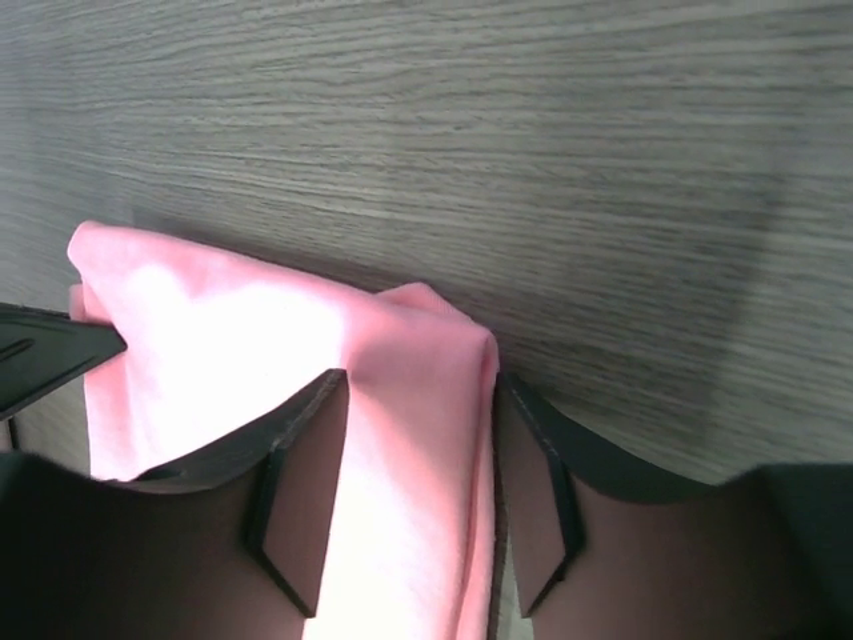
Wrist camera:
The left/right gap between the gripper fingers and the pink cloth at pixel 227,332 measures 3 in to the left.
